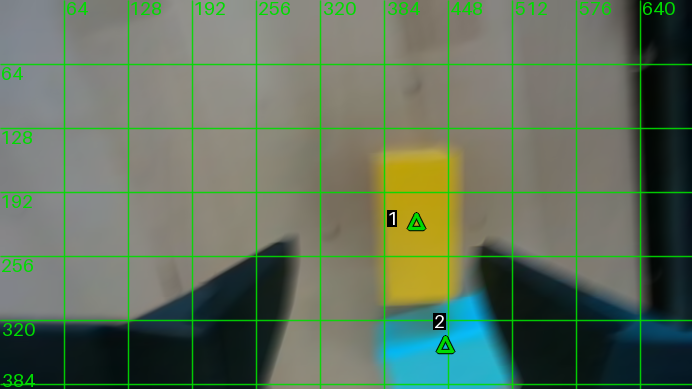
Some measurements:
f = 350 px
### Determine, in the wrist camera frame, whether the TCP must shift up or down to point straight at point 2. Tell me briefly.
In the picture, down.

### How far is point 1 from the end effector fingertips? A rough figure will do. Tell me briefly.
About 37 mm straight-line.

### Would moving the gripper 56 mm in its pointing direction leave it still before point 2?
nope

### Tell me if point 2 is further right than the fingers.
yep

